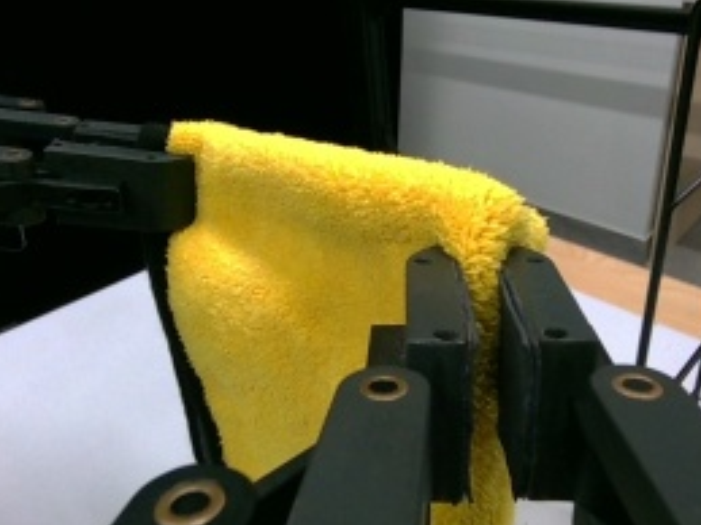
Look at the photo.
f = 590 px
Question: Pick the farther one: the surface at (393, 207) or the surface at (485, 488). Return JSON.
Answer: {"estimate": "surface at (393, 207)"}

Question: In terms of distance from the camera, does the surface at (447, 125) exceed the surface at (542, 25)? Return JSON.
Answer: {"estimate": true}

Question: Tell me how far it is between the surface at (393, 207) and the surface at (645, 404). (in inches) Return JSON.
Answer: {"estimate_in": 2.9}

